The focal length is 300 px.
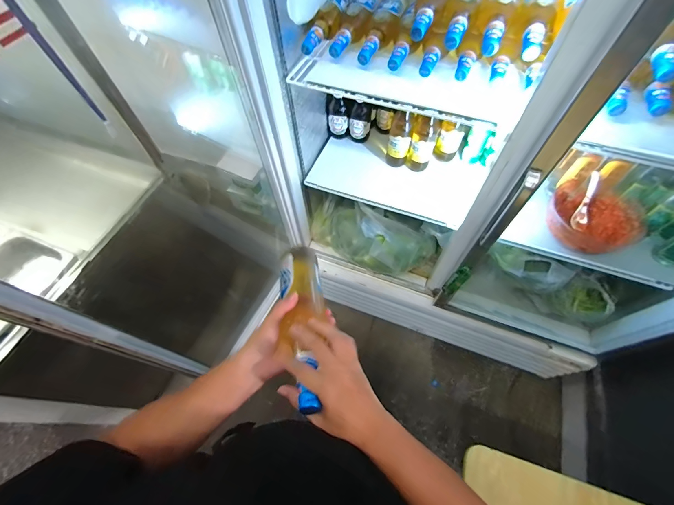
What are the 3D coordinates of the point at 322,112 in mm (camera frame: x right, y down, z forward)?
(-47, -465, 993)

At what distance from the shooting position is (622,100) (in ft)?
1.806

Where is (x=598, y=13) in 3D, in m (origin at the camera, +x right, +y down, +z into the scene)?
(0.330, -0.301, 0.378)

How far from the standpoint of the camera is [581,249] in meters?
0.786

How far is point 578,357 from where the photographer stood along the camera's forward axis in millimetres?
1036

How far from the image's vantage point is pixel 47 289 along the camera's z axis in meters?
0.789

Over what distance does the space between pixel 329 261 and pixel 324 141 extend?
1.544 ft

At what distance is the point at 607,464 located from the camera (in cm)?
104.8

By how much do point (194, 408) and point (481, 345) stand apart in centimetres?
121.9

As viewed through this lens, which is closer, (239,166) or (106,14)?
(106,14)

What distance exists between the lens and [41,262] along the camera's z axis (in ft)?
2.739

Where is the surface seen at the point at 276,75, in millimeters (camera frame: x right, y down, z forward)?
(-138, -405, 687)

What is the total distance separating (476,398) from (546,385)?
0.964 feet

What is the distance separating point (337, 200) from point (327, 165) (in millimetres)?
180

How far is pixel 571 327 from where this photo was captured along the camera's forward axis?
106.6cm

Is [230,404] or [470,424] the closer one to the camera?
[230,404]

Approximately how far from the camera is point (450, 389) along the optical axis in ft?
4.339

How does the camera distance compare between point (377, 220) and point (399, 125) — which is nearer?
point (399, 125)

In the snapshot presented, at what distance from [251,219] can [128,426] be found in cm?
159.9

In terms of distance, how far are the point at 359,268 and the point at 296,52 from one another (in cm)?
77.9

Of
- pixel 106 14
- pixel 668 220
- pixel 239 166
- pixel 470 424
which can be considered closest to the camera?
pixel 668 220

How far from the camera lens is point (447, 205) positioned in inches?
36.75

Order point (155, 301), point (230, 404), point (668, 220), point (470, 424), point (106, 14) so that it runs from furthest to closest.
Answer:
1. point (155, 301)
2. point (470, 424)
3. point (106, 14)
4. point (668, 220)
5. point (230, 404)
